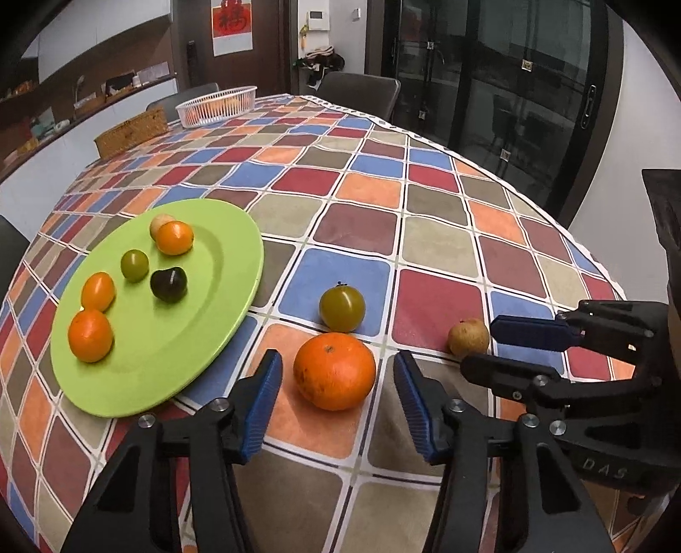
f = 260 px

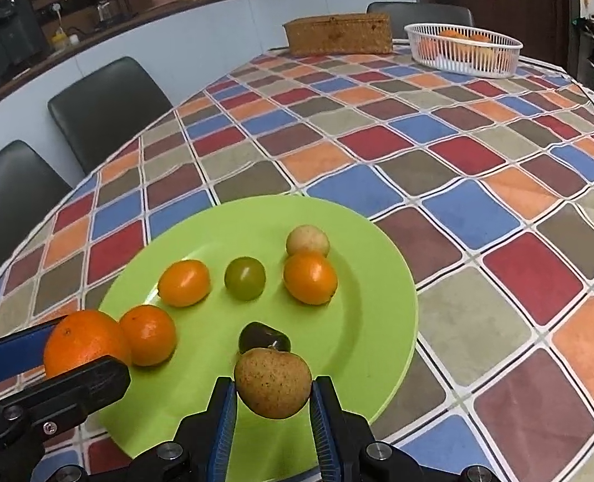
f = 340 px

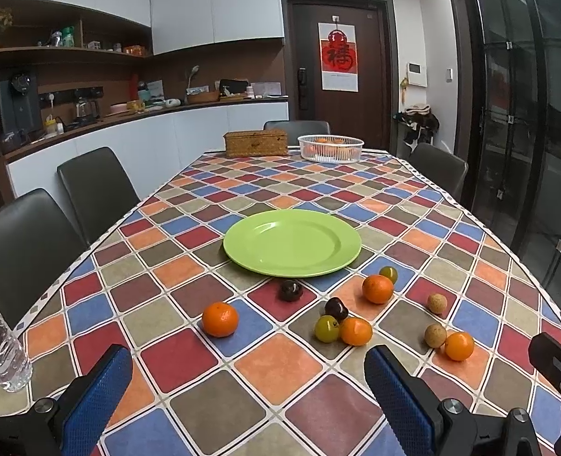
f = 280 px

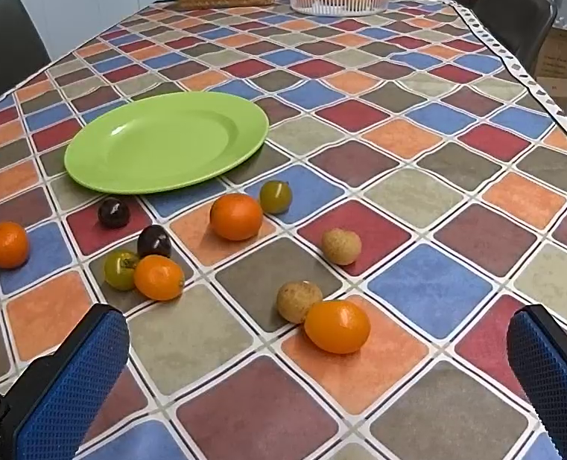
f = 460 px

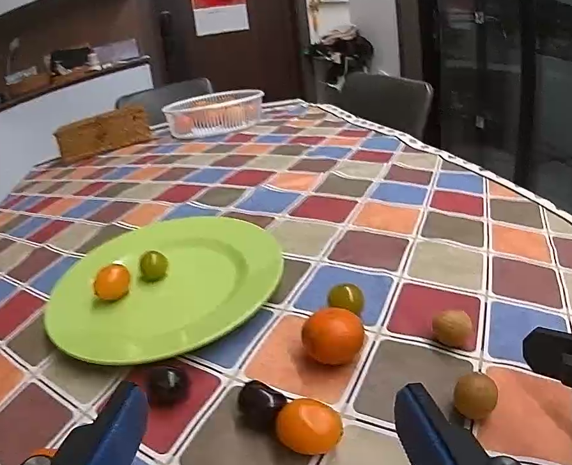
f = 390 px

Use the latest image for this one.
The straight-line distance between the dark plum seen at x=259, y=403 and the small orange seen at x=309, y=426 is 3.5 cm.
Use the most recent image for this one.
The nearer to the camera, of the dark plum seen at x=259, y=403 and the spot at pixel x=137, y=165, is the dark plum seen at x=259, y=403.
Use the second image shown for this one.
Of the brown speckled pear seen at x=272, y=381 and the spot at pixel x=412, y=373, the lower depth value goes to the brown speckled pear seen at x=272, y=381.
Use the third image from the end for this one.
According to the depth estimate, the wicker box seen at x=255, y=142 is 111.2 cm from the camera.
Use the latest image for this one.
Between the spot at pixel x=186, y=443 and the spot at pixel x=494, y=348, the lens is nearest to the spot at pixel x=186, y=443.
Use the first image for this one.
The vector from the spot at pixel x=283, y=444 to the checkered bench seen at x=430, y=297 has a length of 13.7 cm.
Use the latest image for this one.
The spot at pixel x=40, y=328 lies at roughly 30.9 cm from the camera.
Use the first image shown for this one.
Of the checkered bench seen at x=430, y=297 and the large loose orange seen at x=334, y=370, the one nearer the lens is the large loose orange.
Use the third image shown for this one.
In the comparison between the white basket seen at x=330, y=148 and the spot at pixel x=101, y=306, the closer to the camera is the spot at pixel x=101, y=306.
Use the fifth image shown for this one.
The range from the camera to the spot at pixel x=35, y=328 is 31.0 cm.
